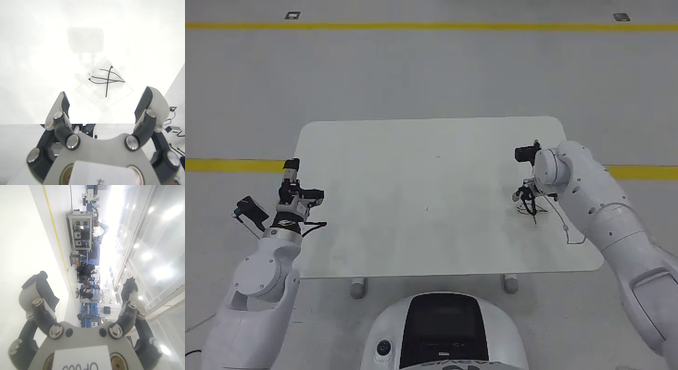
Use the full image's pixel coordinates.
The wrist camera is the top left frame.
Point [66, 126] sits 8cm from the camera.
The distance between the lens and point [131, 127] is 147cm.
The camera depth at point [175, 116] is 124cm.
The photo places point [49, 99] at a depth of 25cm.
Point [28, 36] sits 16cm from the camera.
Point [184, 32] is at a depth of 12cm.
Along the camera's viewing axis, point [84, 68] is 18cm out.
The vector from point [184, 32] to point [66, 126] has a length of 26cm.
